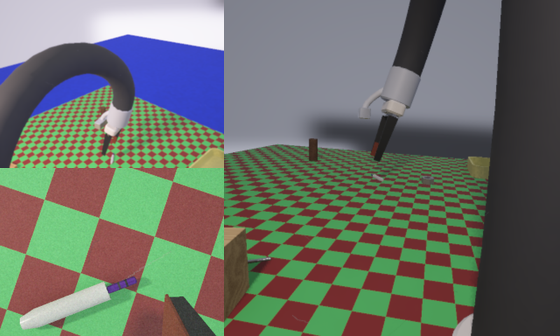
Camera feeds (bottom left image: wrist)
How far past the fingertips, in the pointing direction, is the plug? 3.8 centimetres
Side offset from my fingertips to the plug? 0.6 centimetres right
